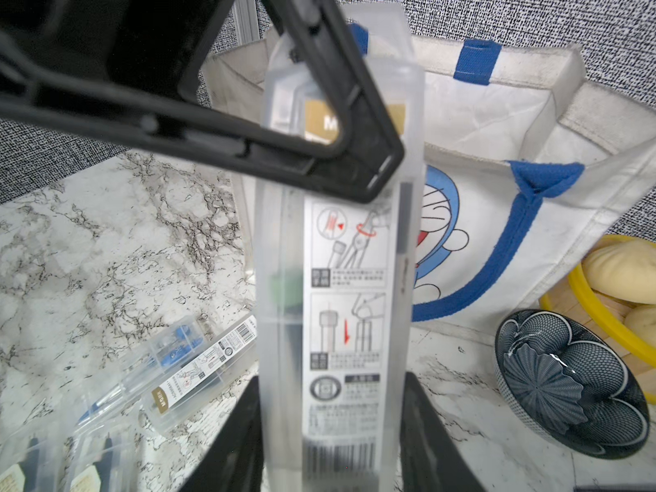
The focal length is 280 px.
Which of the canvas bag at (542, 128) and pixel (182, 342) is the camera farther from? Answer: Pixel (182, 342).
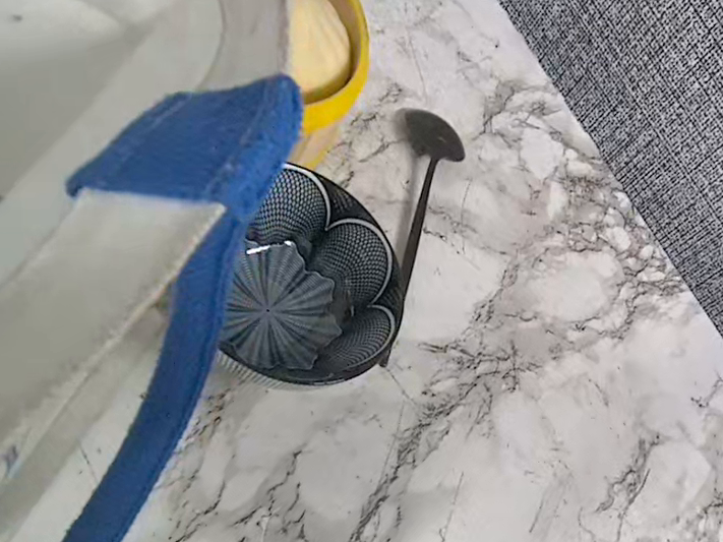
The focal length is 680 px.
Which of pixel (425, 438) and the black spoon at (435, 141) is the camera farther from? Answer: The black spoon at (435, 141).
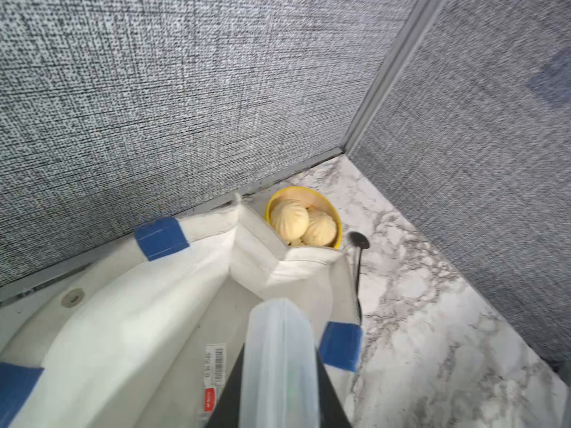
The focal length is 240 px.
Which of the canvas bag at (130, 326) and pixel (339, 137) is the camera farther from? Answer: Pixel (339, 137).
